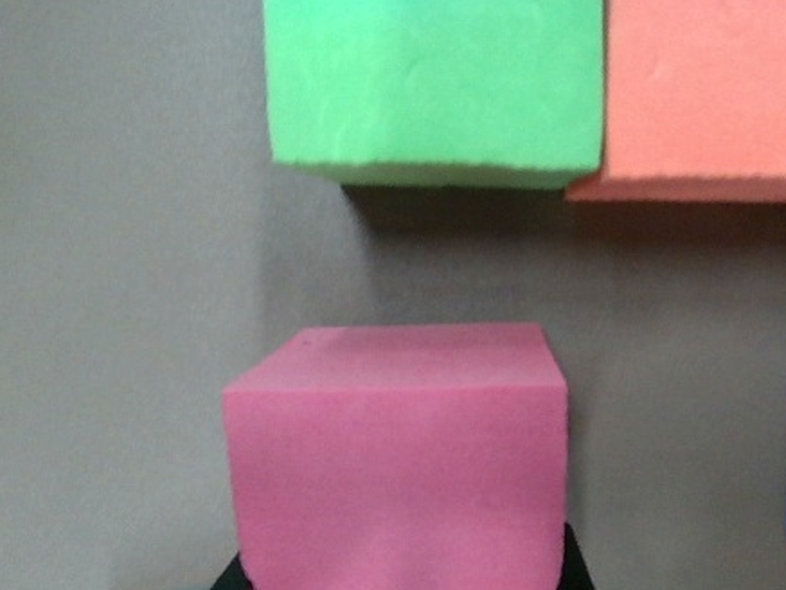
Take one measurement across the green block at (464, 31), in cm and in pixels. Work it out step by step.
Real span ≈ 5.8 cm
Edge pixels: (265, 31), (601, 31)
Apparent span = 601 - 265 = 336 px
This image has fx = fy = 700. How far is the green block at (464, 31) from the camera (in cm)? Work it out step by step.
Depth = focal length * real span / apparent span = 700 * 5.8 / 336 = 12.1 cm
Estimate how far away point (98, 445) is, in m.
0.190
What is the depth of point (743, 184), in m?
0.134
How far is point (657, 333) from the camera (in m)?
0.184
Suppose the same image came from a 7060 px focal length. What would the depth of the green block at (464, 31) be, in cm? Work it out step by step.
Depth = focal length * real span / apparent span = 7060 * 5.8 / 336 = 121.9 cm
